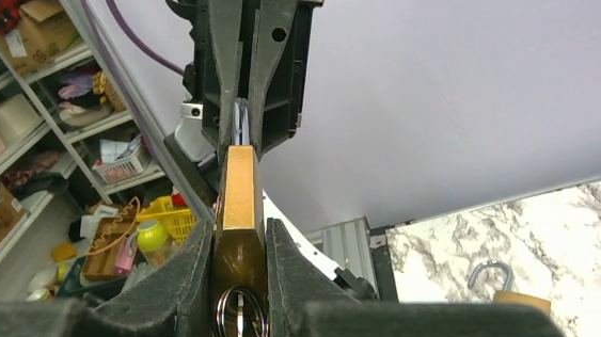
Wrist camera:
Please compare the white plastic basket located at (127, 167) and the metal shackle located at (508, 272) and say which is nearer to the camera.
The metal shackle sits closer.
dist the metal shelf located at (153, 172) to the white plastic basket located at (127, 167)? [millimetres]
Close to 149 mm.
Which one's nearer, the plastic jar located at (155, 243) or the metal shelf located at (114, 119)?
The plastic jar, I think.
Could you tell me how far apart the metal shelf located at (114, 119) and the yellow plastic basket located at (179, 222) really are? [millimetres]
It's about 712 mm.
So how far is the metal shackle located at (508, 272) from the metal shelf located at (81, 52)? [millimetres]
Estimated: 2060 mm.
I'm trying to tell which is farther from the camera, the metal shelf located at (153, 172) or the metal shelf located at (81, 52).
The metal shelf located at (153, 172) is farther.
